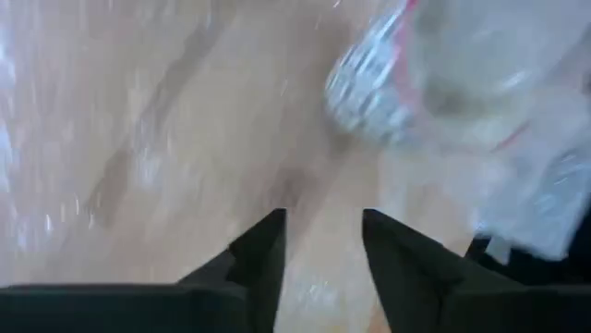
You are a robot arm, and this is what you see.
Let me know the depth of the point at (20, 165).
=> From the viewpoint of this photo, the point at (20, 165) is 16.2 centimetres away.
The point at (116, 80) is how far from the camera?
=> As far as I can tell, the point at (116, 80) is 17.3 centimetres from the camera.
how much farther is the point at (512, 166) compared to the point at (131, 288)
=> The offset in depth of the point at (512, 166) relative to the point at (131, 288) is 24.6 centimetres.
Going by depth from the camera, is the point at (452, 131) the nearer one relative to the point at (29, 30)?
=> No
Tell me how far into the scene the point at (318, 85) sits, measured from the camera.
=> The z-distance from the camera to the point at (318, 85) is 21.3 centimetres.
Roughly how far is the point at (29, 30) from the point at (318, 85) in the actual scene?
=> The Euclidean distance from the point at (29, 30) to the point at (318, 85) measures 16.8 centimetres.
need distance the point at (512, 166) to the point at (116, 80)
=> In the real scene, the point at (512, 166) and the point at (116, 80) are separated by 33.0 centimetres, point to point.
Based on this photo, what's the distance between the point at (452, 131) and the point at (20, 165)?
=> The point at (452, 131) and the point at (20, 165) are 29.9 centimetres apart.
